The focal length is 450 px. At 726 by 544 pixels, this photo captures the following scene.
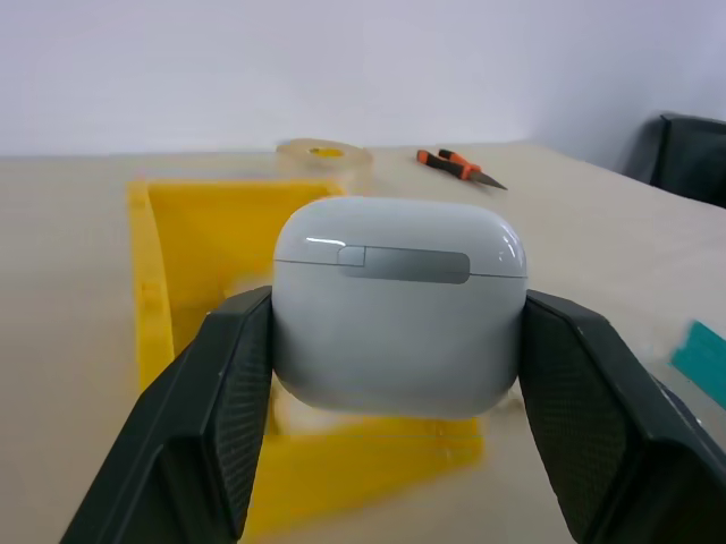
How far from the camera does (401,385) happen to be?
0.290 feet

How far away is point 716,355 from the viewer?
0.271 meters

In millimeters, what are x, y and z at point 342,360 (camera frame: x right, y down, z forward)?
(-4, 17, 88)

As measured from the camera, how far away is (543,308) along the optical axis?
0.085 m

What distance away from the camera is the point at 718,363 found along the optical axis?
0.884 feet

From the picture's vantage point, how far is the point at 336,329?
3.42 inches

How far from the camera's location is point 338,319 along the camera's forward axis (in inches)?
3.41

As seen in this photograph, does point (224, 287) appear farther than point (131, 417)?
Yes

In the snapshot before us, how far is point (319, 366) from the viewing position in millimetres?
89

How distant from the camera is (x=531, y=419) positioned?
86mm

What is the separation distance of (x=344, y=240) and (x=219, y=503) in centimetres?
4.8

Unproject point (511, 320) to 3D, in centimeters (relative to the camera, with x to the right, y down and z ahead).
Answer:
(2.9, 0.9, 8.8)

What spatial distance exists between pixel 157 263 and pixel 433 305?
0.472ft

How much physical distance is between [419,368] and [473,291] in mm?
18

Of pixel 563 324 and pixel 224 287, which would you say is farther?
pixel 224 287
